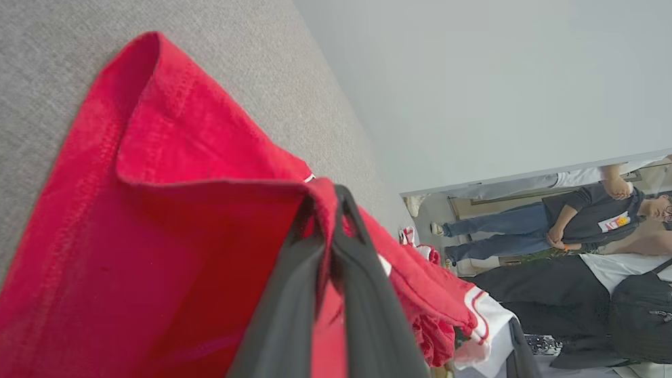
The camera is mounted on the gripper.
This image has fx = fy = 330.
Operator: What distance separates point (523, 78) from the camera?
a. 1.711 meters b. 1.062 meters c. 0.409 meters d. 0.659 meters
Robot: d.
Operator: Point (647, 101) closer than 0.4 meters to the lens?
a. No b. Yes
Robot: a.
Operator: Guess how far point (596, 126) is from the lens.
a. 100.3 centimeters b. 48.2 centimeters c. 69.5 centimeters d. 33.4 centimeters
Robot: c.
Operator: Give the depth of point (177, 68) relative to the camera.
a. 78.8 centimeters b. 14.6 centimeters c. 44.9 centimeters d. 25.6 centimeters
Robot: b.
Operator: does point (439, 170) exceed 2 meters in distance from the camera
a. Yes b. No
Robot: b.
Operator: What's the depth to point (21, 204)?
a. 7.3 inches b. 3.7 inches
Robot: b.
